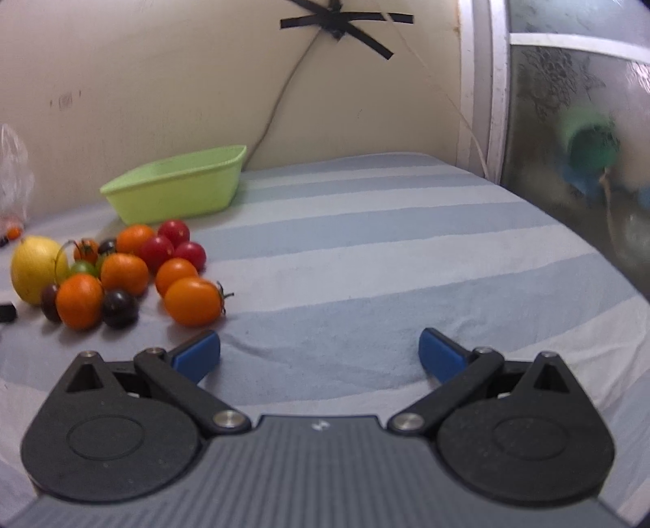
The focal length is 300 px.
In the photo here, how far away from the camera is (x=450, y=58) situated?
0.443 m

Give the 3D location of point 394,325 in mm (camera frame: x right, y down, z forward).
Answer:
(42, 36, 161)

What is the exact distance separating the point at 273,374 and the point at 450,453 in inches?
4.28

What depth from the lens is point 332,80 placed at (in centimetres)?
44.7

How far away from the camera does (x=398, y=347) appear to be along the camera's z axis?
0.148 metres

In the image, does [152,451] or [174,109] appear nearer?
[152,451]

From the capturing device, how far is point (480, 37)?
1.254 ft

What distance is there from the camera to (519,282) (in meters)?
0.179

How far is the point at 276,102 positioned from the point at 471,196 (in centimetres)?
34.3

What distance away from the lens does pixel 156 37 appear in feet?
1.133

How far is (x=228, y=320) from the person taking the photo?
0.563 ft

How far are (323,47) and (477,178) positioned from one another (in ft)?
1.071

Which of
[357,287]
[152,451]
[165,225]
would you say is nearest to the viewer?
[152,451]

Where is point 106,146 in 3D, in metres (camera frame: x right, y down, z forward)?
(-0.389, -0.210, 0.424)

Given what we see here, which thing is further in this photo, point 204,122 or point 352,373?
point 204,122

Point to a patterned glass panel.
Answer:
(569, 142)

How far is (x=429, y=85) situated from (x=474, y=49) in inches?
4.82

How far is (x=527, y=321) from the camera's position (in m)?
0.149
